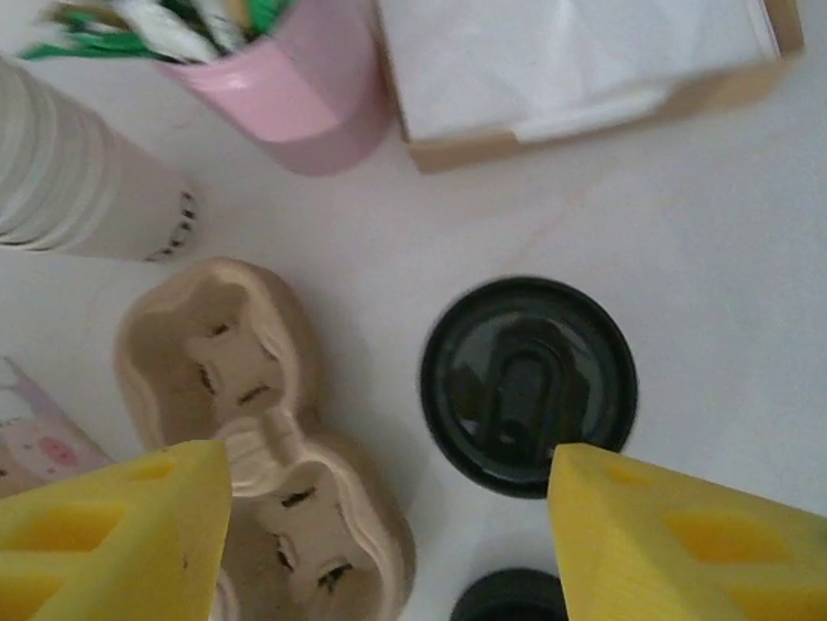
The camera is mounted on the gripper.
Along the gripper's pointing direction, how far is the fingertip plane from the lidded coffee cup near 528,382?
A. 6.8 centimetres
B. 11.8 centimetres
B

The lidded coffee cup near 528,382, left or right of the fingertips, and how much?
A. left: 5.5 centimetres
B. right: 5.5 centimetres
B

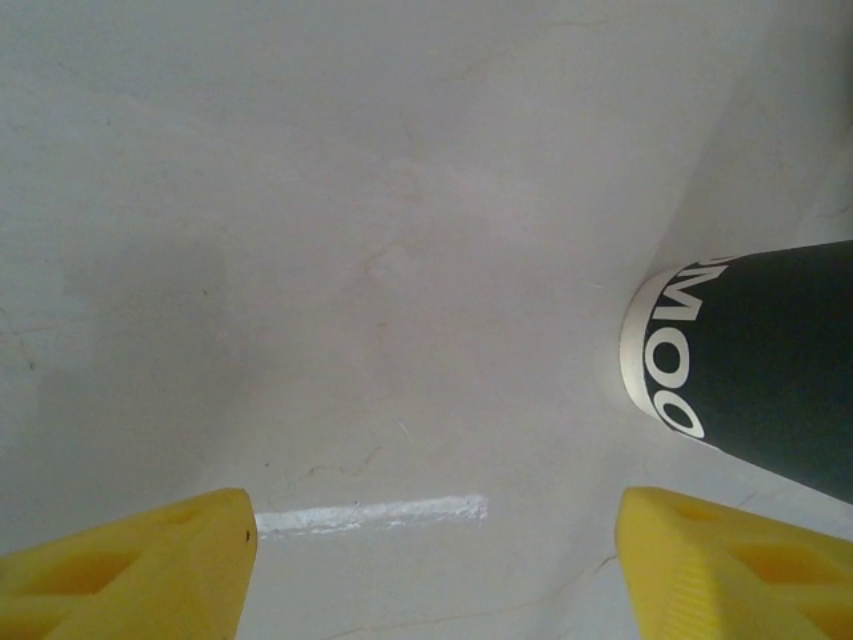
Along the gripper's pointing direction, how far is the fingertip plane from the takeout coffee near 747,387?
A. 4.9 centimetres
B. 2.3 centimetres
A

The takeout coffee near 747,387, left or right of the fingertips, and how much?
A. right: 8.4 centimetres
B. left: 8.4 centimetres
A

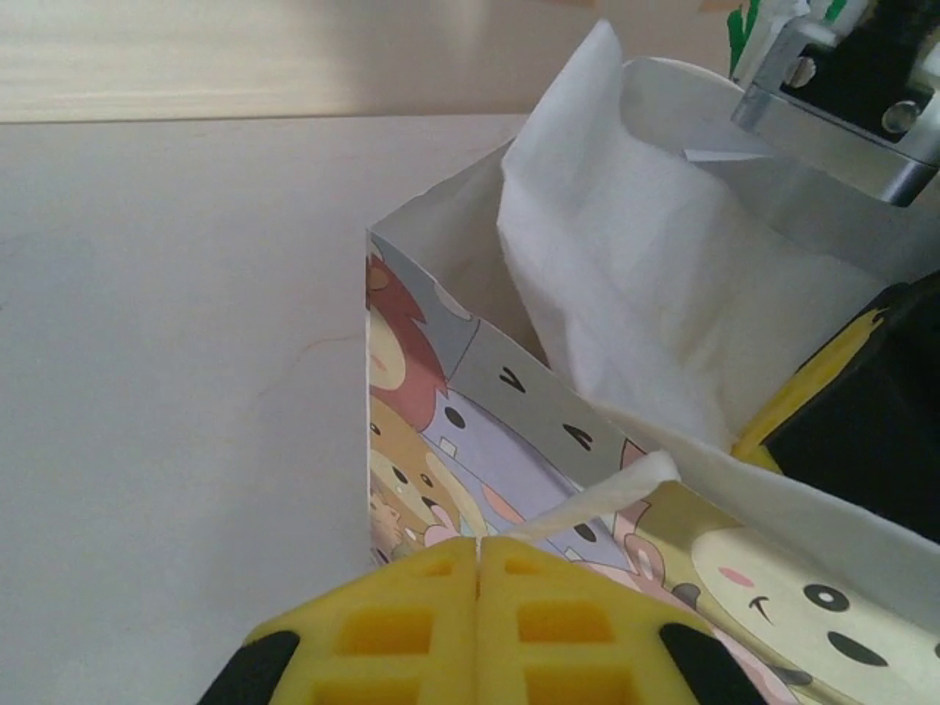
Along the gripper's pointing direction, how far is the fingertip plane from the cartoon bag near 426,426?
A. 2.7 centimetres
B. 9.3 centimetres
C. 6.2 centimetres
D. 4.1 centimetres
C

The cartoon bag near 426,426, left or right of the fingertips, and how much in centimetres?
Left: 1.4 centimetres

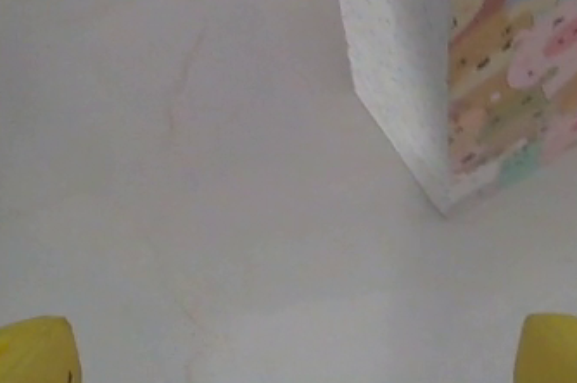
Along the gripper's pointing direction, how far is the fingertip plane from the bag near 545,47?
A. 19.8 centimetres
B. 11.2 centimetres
A

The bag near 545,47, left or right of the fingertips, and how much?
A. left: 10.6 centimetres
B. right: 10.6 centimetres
B

